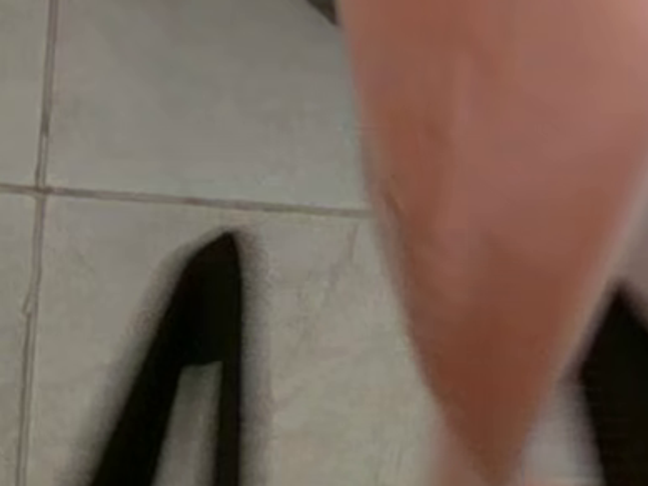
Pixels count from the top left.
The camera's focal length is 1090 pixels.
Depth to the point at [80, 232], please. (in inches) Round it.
Its depth is about 15 in.
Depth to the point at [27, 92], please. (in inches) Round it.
Its depth is about 15 in.
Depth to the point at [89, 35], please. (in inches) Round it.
Its depth is about 15 in.
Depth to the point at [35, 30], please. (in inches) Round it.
Its depth is about 14 in.
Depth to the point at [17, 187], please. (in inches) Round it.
Its depth is about 15 in.
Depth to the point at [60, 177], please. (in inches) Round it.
Its depth is about 15 in.
